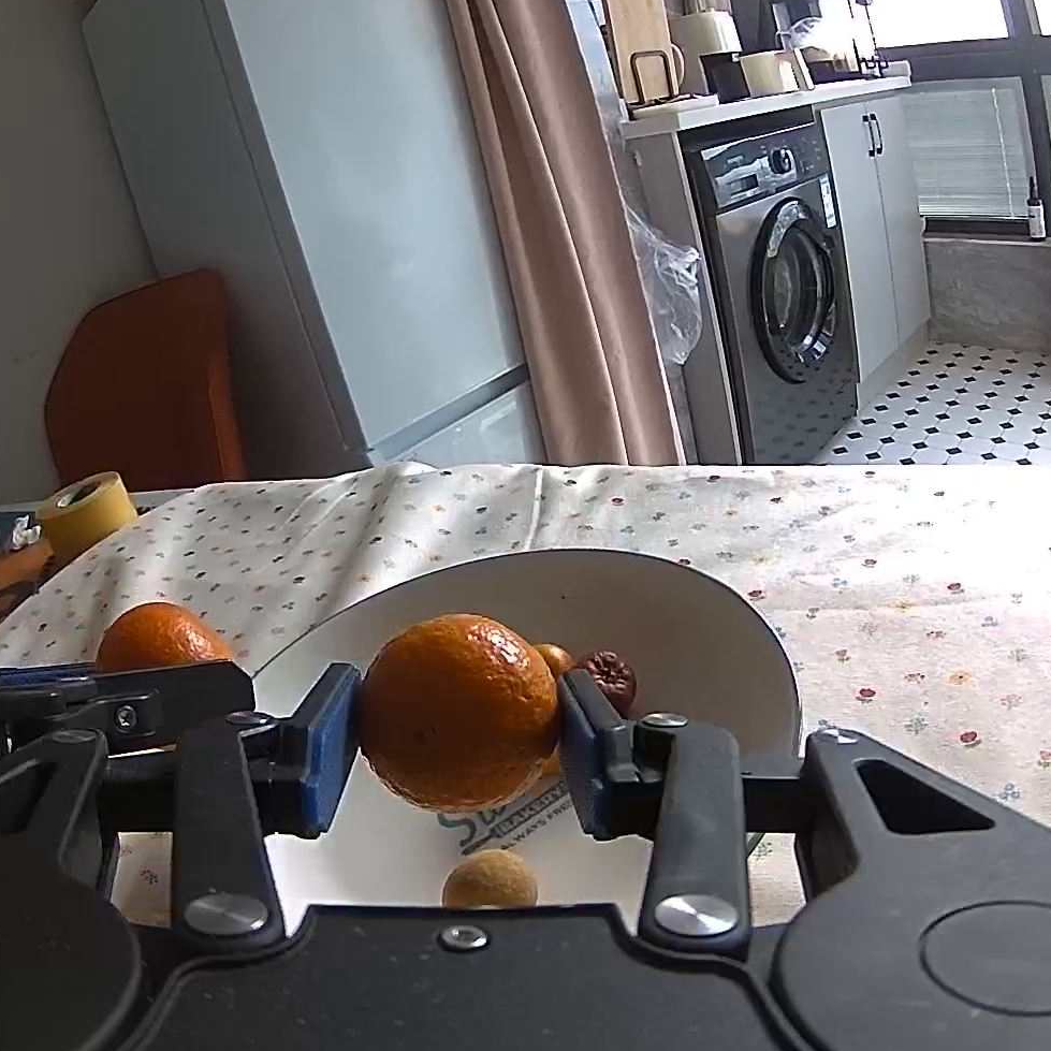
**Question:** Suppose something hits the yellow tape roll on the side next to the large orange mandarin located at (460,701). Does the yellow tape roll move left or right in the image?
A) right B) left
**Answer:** B) left

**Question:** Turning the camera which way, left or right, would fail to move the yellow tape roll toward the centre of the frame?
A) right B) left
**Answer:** A) right

